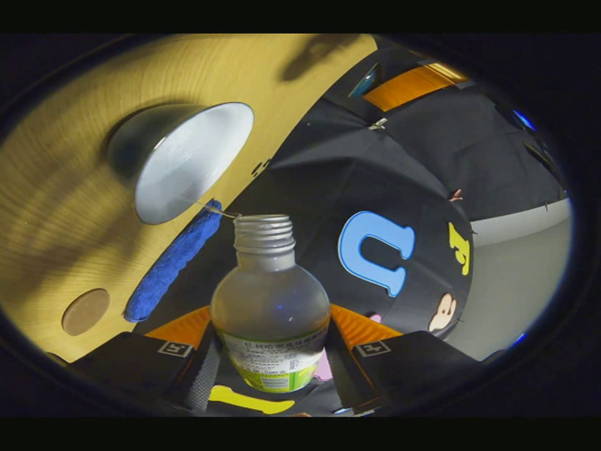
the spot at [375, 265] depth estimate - 587 mm.
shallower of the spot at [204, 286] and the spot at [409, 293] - The spot at [204, 286].
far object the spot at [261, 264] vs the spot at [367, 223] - The spot at [367, 223].
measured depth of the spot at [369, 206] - 601 mm.
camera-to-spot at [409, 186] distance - 575 mm.
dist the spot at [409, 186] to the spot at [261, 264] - 639 mm.
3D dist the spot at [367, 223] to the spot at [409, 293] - 338 mm.
